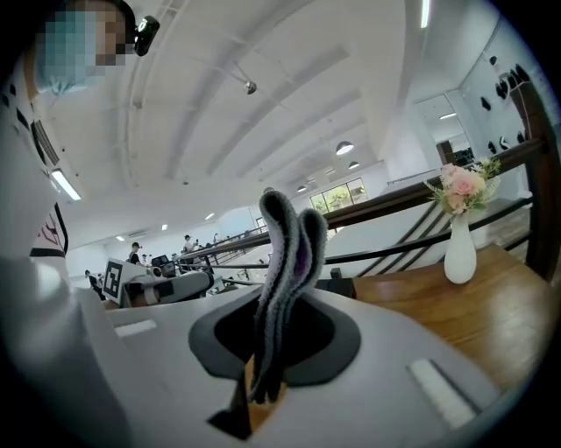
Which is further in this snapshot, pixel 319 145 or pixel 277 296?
pixel 319 145

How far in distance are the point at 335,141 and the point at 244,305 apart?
6.956 m

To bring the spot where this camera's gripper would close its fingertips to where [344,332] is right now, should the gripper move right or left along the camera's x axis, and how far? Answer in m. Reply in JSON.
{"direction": "right", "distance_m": 0.039}

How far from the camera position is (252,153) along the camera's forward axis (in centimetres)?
545.7

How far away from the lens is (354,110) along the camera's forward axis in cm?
355.2

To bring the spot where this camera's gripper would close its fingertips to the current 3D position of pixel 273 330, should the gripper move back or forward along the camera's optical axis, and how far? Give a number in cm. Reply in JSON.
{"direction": "back", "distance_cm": 3.2}

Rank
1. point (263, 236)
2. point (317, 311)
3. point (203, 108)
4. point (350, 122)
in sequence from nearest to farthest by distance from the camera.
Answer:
point (317, 311) → point (263, 236) → point (203, 108) → point (350, 122)

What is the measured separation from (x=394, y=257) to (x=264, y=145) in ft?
18.713

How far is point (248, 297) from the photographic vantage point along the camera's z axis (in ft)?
0.264

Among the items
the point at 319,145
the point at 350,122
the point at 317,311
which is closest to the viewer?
the point at 317,311

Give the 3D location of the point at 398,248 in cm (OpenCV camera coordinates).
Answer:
(56.2, 11.7, 49.4)

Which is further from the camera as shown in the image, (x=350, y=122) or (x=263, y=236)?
(x=350, y=122)

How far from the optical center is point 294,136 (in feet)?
16.129

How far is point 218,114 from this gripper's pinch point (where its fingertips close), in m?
4.659

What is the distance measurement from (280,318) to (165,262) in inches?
160.12

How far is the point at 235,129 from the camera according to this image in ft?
12.618

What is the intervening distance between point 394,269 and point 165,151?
21.087 feet

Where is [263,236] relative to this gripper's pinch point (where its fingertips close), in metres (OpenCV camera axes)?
(-0.104, 0.050, 0.887)

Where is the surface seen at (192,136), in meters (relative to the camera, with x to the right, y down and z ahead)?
(-2.723, -2.747, 3.373)

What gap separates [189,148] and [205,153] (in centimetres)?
68.0

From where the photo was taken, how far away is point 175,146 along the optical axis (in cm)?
334.9

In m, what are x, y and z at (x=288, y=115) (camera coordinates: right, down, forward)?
(0.365, -3.666, 3.825)

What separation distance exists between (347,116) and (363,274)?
5388 mm

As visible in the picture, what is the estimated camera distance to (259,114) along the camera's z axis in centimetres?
352.2

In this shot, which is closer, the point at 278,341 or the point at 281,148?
the point at 278,341

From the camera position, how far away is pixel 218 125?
3426 mm

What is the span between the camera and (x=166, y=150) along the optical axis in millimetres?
3293
